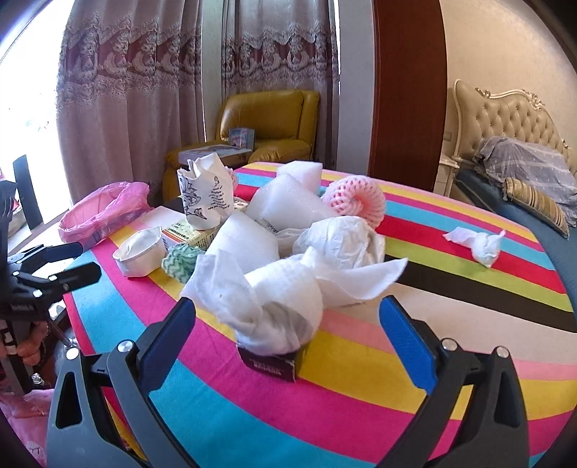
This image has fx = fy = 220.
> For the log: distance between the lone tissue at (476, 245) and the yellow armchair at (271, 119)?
roughly 159.4 centimetres
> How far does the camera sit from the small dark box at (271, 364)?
roughly 12.2 centimetres
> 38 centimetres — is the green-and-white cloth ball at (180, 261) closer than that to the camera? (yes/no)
yes
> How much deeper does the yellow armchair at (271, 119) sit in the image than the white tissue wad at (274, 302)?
roughly 139.0 centimetres
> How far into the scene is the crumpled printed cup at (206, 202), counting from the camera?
roughly 19.3 centimetres
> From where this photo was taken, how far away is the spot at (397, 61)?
roughly 50.7 centimetres
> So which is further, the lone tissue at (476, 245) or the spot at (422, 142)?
the spot at (422, 142)
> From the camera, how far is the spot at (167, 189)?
roughly 128.6 centimetres
